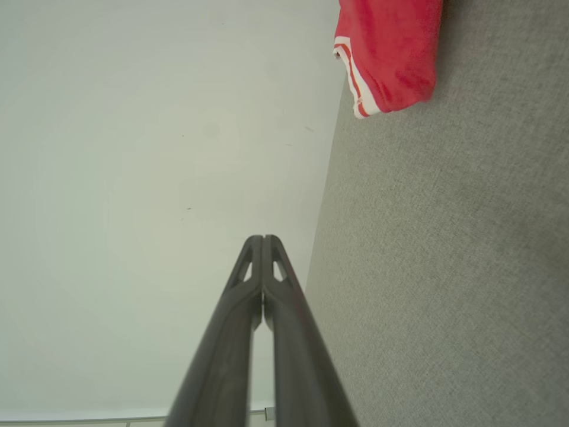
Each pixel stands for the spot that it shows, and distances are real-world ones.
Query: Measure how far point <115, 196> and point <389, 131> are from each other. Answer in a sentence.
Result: They're about 49.7 cm apart.
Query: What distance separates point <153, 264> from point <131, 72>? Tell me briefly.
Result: ~37.7 cm
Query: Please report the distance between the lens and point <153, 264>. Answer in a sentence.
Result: The camera is 61.6 cm from point <153, 264>.
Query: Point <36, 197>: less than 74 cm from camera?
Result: Yes
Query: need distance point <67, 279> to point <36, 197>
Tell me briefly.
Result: Best guess: 19.7 cm.
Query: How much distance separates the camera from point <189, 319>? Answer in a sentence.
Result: That's 71.1 cm.
